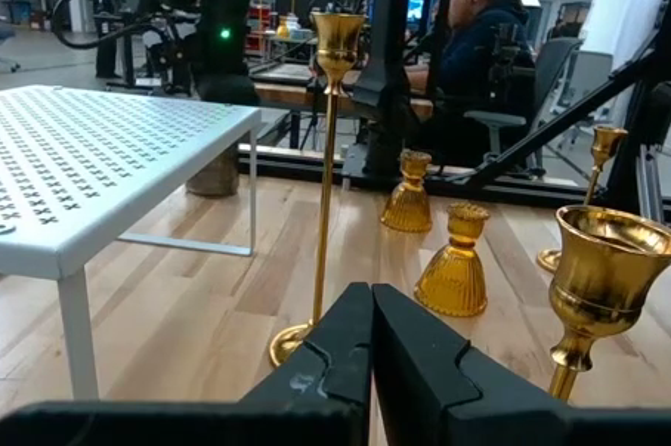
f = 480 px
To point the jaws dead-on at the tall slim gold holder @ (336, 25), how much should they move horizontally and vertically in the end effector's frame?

left by 0.007 m; up by 0.072 m

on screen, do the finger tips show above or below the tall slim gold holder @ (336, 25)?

below

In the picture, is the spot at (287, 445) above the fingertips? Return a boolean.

false

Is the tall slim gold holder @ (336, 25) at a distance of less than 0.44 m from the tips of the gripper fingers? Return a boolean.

true

